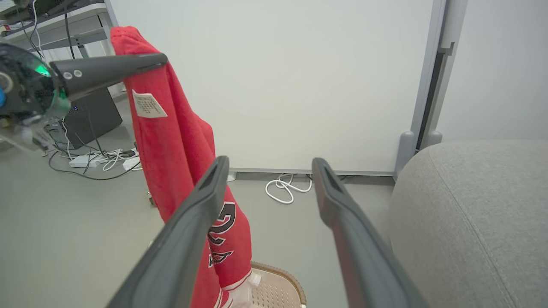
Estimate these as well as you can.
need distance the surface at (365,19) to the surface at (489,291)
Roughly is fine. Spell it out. Six hundred four millimetres
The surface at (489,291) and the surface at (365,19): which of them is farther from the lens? The surface at (365,19)
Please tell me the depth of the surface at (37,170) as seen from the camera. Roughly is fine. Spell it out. One thousand three hundred fifteen millimetres
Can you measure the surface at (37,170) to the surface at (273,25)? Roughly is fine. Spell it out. One thousand seven hundred eighty-nine millimetres
